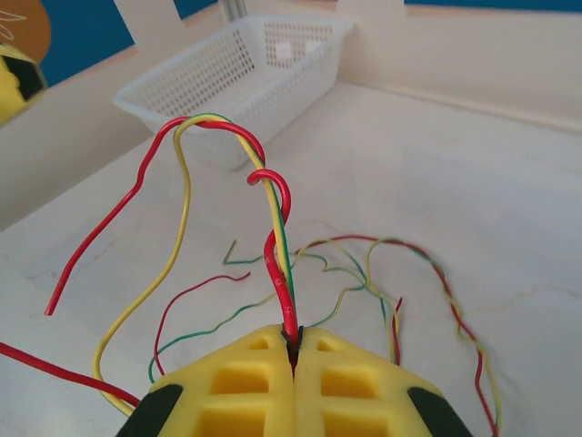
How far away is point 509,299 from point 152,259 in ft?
1.294

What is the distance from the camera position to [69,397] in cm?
34.4

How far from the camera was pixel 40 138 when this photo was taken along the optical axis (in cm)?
60.4

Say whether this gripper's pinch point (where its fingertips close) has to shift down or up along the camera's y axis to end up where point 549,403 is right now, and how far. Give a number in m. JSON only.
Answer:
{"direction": "down", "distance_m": 0.104}

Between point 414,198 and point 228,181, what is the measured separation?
258 millimetres

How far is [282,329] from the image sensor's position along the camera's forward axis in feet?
0.290

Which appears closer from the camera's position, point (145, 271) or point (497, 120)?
point (145, 271)

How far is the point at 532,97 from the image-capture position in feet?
1.569

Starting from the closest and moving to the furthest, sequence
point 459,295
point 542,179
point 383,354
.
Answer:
point 383,354 → point 459,295 → point 542,179

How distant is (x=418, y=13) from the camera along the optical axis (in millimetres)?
512

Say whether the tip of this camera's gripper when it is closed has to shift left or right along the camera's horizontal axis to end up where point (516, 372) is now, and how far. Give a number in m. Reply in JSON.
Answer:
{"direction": "right", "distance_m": 0.179}

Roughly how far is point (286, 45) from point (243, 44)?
9.3 centimetres

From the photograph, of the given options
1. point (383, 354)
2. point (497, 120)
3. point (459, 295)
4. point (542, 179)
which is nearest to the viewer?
point (383, 354)

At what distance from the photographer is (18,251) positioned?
515 millimetres

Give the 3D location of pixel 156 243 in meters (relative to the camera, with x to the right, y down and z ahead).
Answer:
(-0.173, 0.033, 0.467)

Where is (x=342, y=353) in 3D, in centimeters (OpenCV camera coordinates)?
(1.1, 2.9, 7.6)

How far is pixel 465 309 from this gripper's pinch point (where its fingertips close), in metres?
0.284

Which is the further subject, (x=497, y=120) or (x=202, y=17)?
(x=202, y=17)

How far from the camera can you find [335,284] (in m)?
0.370

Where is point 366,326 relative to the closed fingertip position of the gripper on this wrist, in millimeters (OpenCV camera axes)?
(71, 67, 238)

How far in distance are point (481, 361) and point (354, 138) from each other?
1.131 feet

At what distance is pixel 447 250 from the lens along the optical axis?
37.0cm

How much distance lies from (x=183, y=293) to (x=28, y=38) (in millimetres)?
478

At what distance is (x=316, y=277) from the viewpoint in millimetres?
381

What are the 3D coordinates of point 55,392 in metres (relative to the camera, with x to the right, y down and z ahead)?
(-0.232, 0.173, 0.351)

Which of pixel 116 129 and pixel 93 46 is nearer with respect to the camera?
pixel 93 46

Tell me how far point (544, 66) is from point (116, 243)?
0.601 m
